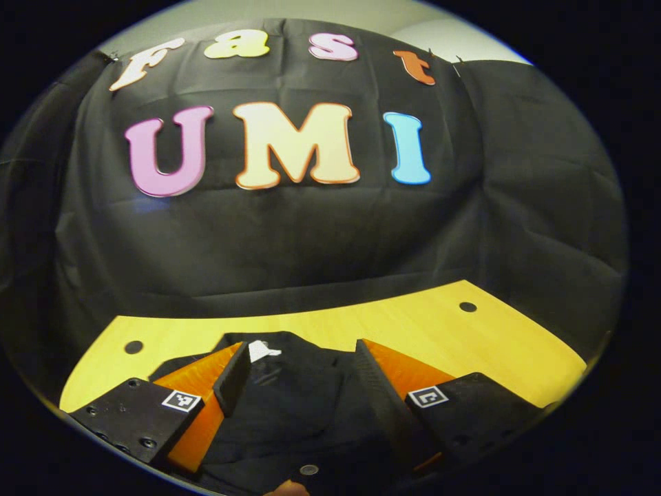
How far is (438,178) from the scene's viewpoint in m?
0.673

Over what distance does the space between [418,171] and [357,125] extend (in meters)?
0.255

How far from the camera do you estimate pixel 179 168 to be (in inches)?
18.32

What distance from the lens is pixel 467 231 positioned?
761 millimetres

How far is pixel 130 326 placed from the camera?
0.334 metres

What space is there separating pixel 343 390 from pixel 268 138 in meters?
0.665

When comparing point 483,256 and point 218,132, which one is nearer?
point 218,132

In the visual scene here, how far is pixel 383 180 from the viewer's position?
0.629 meters

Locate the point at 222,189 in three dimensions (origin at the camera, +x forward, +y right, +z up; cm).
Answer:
(52.1, -28.7, 18.4)

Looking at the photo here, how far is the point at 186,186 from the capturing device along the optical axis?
0.488m

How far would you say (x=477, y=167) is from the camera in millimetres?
700

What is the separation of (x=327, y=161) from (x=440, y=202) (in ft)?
1.408

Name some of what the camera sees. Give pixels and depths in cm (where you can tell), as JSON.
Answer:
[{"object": "black garment", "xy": [280, 406]}, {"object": "table", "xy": [412, 331], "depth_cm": 41.9}]

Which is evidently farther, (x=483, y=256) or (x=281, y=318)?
(x=483, y=256)

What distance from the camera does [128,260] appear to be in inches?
18.82

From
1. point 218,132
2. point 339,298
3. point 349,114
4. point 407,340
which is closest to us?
point 407,340

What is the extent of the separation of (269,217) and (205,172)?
0.236 metres

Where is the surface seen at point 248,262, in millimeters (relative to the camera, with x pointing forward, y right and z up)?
(596, -234, -46)
